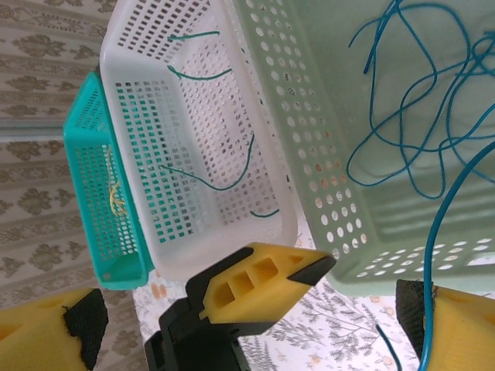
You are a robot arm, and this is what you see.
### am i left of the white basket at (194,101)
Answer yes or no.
no

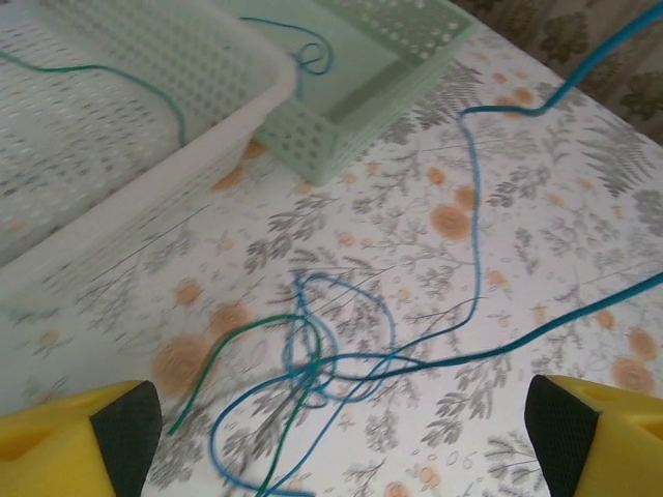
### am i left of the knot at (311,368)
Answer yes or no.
no

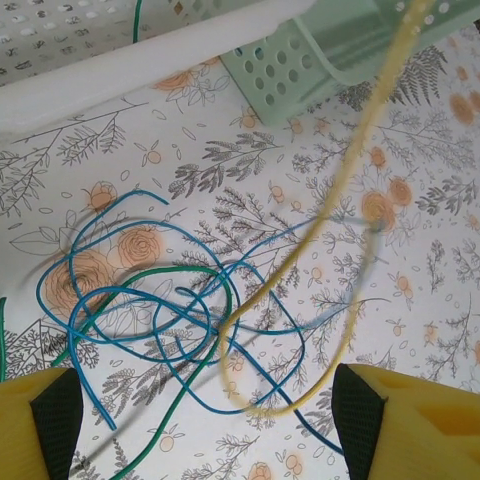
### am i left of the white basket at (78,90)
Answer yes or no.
no

